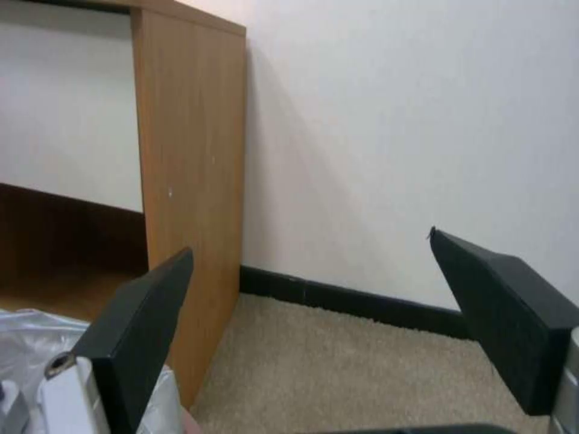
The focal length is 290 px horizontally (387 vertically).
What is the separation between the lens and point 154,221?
323mm

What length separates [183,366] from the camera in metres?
0.43

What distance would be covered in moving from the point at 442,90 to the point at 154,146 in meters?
0.49

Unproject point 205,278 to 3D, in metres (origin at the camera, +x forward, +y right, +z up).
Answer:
(0.481, -0.138, -0.075)

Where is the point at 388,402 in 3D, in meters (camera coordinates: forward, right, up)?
(0.521, 0.175, -0.248)

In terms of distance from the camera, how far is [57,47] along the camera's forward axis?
0.28m

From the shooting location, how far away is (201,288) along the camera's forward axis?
1.535 ft

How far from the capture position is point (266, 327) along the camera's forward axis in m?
0.63

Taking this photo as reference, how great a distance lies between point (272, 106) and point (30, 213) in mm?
493

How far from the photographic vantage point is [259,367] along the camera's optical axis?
550 millimetres

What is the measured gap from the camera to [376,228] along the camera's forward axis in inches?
24.64

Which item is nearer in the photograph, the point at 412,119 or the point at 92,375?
the point at 92,375

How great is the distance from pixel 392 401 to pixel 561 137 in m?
0.47

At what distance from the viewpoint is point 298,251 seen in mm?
670

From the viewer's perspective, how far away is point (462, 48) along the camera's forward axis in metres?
0.51

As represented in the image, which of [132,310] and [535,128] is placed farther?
[535,128]

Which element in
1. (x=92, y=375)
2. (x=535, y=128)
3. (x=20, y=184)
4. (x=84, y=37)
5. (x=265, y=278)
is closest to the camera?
(x=92, y=375)

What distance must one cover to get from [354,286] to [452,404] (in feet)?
0.81

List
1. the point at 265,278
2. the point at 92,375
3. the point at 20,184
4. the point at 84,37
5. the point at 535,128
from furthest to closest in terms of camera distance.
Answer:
the point at 265,278 > the point at 535,128 > the point at 20,184 > the point at 84,37 > the point at 92,375

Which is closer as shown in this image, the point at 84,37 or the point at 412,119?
the point at 84,37

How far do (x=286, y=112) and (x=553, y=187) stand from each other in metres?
0.52

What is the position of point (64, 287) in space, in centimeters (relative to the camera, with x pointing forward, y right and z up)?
(54.4, -42.3, -9.8)

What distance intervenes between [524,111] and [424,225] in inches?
8.92
